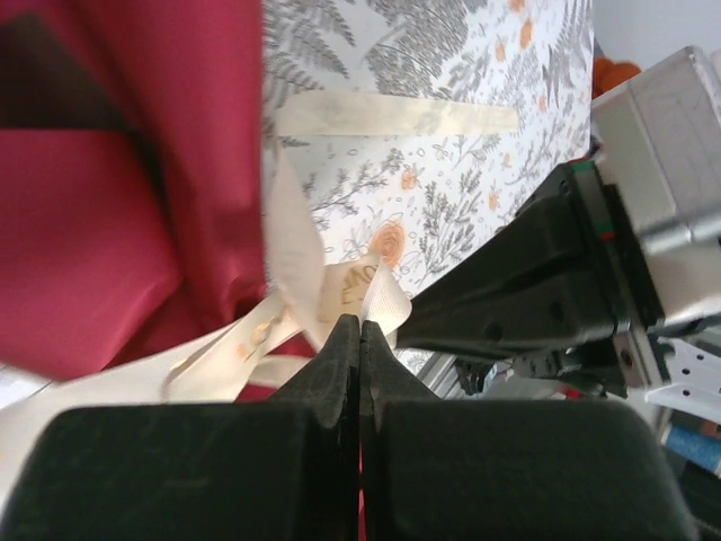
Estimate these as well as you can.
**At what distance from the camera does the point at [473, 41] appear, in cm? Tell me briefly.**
The estimated depth of the point at [473, 41] from the camera is 33.1 cm.

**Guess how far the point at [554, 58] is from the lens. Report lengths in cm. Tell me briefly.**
Measured from the camera, the point at [554, 58] is 43.6 cm away.

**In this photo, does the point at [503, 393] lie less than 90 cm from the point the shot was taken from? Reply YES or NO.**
YES

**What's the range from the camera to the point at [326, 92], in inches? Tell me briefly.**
Measured from the camera, the point at [326, 92] is 9.7 in away.

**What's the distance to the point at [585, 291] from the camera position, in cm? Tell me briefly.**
From where the picture was taken, the point at [585, 291] is about 14.1 cm away.

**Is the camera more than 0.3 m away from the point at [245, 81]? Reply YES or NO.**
NO

